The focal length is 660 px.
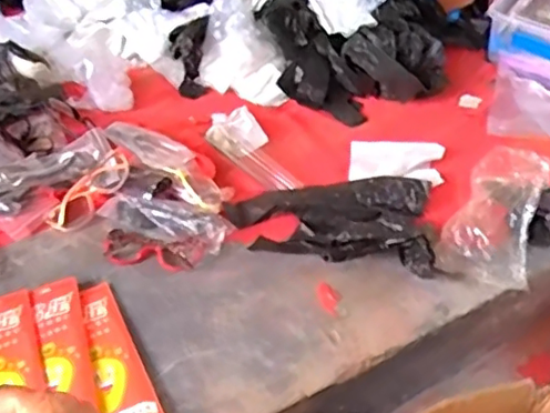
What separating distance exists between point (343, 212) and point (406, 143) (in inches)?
7.48

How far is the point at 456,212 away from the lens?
0.952 meters

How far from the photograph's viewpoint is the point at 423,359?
0.877 m

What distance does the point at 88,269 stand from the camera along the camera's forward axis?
0.856 meters

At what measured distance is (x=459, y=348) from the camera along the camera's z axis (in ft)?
3.007

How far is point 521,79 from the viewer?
122.8 centimetres

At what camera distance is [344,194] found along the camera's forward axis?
949 mm

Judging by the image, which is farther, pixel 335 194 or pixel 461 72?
pixel 461 72

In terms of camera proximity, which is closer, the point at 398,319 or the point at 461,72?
the point at 398,319

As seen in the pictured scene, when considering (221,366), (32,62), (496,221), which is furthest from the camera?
(32,62)

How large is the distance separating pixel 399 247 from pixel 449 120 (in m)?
0.341

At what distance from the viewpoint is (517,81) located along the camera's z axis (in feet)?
4.021

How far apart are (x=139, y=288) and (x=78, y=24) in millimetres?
598

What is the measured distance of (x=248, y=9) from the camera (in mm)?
1254

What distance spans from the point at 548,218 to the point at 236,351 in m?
0.491

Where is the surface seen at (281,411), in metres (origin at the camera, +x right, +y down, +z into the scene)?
(0.007, 0.227, 0.738)

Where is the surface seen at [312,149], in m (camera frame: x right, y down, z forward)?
(0.060, -0.092, 1.058)

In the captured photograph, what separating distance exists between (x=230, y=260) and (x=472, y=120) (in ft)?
1.737

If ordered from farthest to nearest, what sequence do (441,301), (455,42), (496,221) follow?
(455,42)
(496,221)
(441,301)

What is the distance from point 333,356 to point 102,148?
1.430 feet

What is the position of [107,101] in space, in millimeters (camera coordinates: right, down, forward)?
(-278, -173, 1085)

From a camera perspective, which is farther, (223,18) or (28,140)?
(223,18)

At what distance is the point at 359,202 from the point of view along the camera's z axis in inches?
37.28
